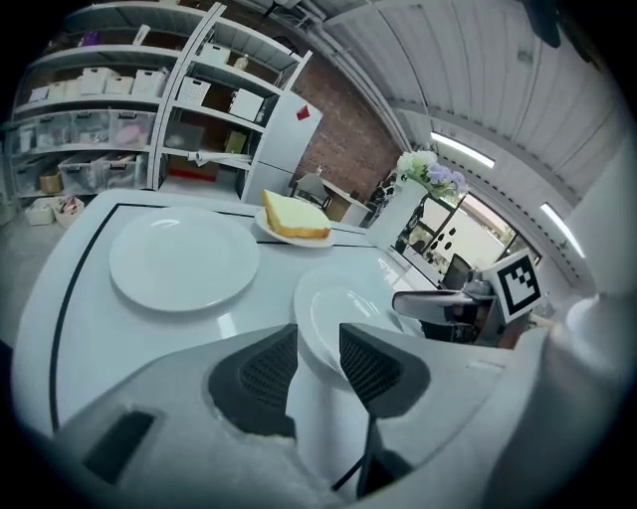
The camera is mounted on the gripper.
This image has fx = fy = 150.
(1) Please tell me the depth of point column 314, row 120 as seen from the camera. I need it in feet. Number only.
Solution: 5
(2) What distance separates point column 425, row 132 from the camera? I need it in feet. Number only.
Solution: 8
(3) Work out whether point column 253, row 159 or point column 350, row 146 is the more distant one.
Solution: point column 350, row 146
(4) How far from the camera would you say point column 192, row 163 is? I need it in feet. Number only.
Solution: 4
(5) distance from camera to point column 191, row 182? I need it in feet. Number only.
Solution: 5
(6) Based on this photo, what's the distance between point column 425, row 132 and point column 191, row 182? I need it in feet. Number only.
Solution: 15
